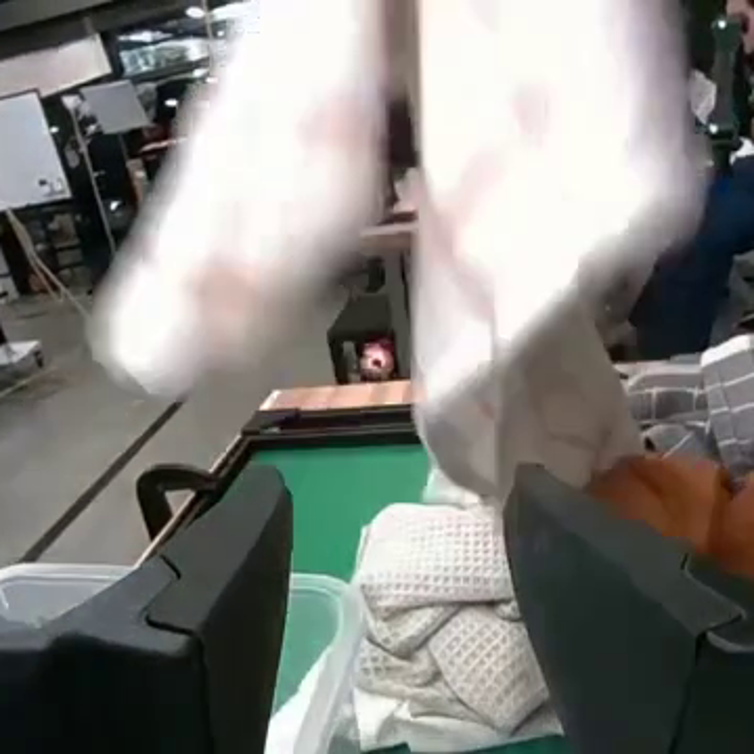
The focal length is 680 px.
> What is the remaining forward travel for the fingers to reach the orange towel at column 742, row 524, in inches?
11.4 in
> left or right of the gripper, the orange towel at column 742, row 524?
right
